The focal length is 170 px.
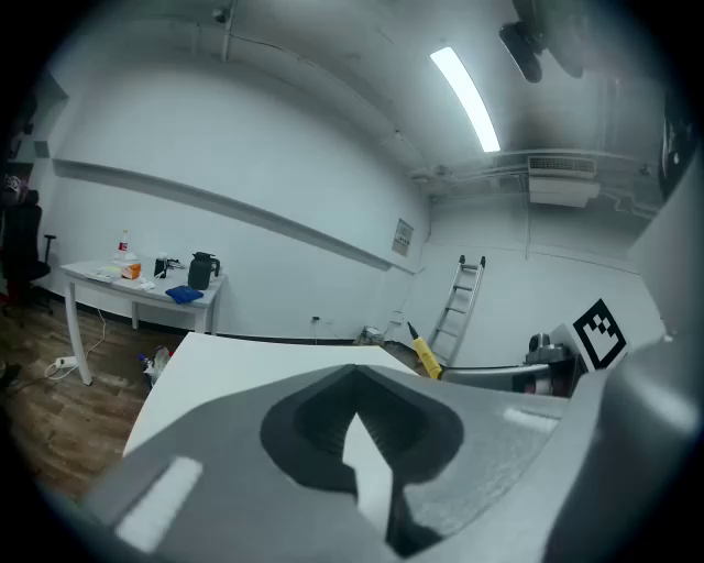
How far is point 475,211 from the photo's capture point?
223.8cm

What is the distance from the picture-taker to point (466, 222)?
233.3cm

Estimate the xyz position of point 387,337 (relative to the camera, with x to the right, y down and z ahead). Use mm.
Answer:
(587, 959, 2773)

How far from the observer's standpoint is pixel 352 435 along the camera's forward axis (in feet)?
0.892

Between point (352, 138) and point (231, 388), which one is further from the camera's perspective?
point (352, 138)

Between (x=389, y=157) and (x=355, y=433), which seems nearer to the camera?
(x=355, y=433)

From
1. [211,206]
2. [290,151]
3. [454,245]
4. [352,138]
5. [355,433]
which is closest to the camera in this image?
[355,433]

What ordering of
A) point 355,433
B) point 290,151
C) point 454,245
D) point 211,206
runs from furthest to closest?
1. point 454,245
2. point 290,151
3. point 211,206
4. point 355,433

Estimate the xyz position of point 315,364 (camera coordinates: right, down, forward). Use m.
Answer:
(-0.128, 0.274, 0.509)

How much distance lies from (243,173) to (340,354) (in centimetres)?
177.6

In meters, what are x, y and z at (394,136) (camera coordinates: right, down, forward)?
(0.503, -1.815, 1.650)

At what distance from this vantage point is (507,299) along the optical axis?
1.702 m

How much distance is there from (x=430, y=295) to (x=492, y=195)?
196.6cm

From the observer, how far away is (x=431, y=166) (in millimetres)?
2018

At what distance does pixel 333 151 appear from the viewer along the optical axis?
1.658m

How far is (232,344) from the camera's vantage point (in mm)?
446

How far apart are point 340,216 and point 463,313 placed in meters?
2.111

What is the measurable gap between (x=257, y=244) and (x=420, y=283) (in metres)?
2.489

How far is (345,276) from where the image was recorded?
2.172 m

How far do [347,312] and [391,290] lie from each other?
0.822 m

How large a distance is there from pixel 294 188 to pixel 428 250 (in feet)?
7.724

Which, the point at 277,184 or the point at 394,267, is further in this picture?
the point at 394,267

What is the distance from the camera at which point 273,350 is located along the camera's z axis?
0.508 m
